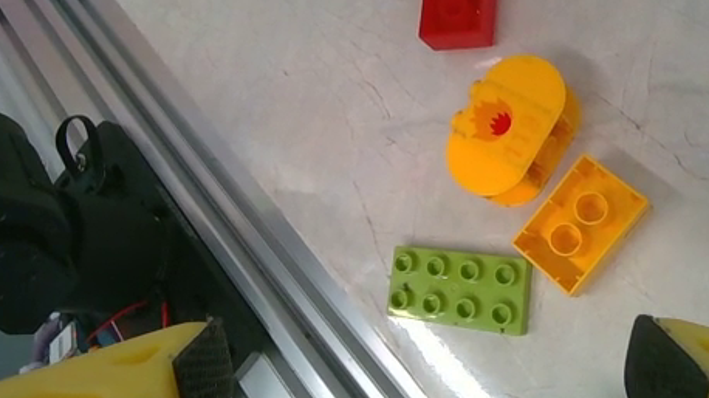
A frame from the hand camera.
Hit the green brick seen at (463, 290) from its right side, as seen in the image: would it move toward the picture's middle?

Yes.

Which side should I shove the green brick seen at (463, 290) from, left or right, so it slides out of the frame across the more distant side edge?

Right.

